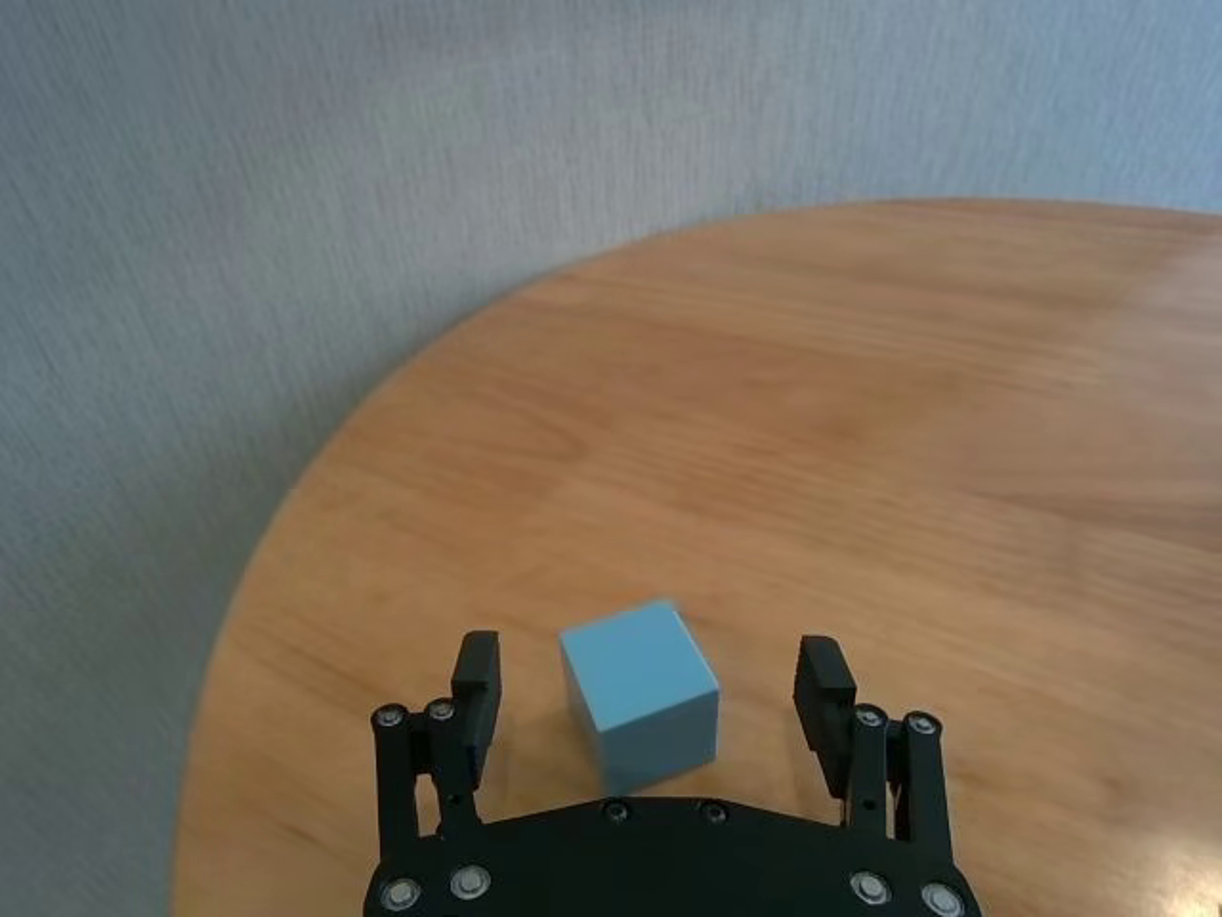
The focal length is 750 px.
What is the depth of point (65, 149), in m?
0.281
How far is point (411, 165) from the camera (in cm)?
35.6
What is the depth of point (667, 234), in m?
0.458
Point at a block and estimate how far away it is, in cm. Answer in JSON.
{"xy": [642, 686], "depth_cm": 17.1}
